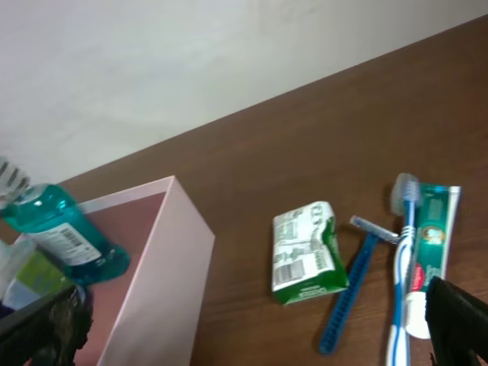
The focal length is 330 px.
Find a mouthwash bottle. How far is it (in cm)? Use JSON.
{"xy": [39, 211], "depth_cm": 31.6}
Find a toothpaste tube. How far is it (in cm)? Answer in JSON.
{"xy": [437, 211], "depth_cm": 26.6}
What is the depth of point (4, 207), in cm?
32.0
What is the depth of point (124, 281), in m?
0.372
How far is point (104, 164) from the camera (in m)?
0.694
